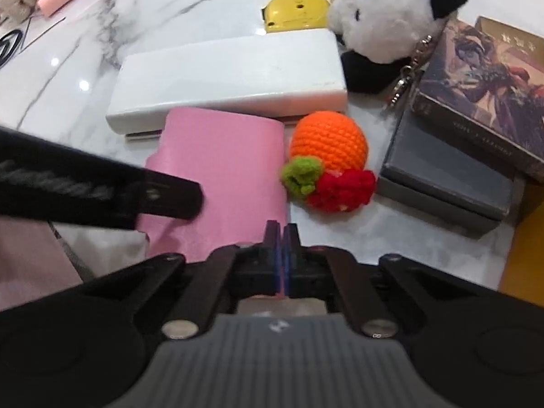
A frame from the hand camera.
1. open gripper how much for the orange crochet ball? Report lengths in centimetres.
4.0 cm
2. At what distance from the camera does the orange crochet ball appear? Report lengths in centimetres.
17.0 cm
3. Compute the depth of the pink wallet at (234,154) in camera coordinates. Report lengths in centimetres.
17.3 cm
